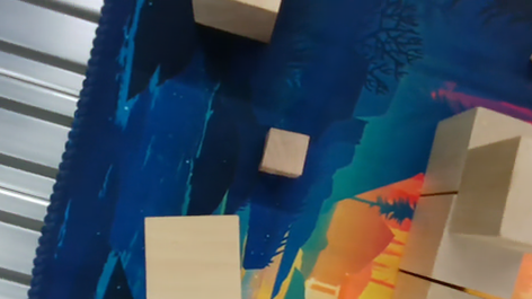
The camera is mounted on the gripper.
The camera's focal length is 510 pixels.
I'd like to know the width of the tiny cube at (285,144). In millimetres, please. Reply in plain English.

Probably around 30 mm.

